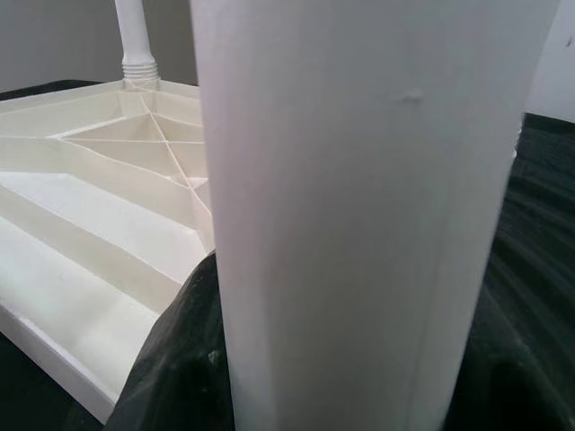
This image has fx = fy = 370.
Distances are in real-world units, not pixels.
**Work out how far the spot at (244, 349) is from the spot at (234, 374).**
Approx. 0.2in

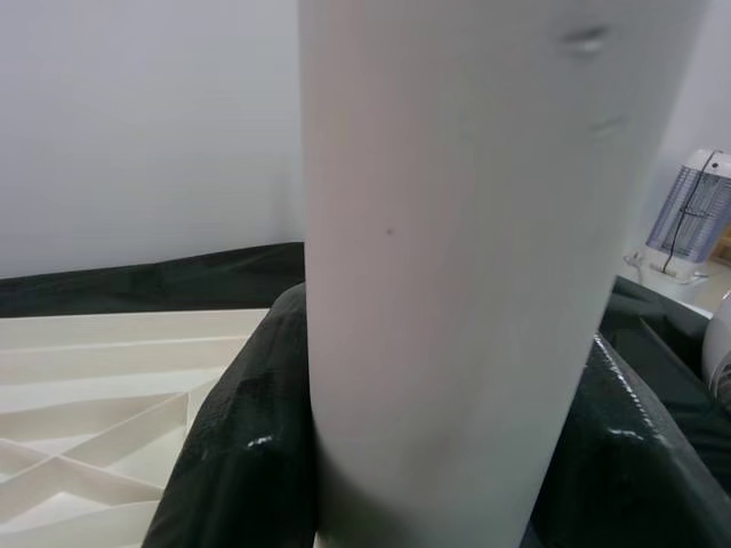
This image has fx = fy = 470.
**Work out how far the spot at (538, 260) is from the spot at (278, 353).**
Approx. 1.4in

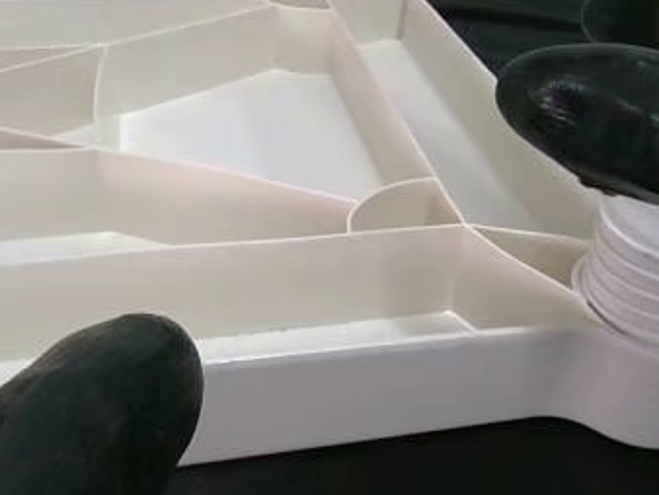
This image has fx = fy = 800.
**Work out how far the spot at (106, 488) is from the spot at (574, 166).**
Approx. 4.3in

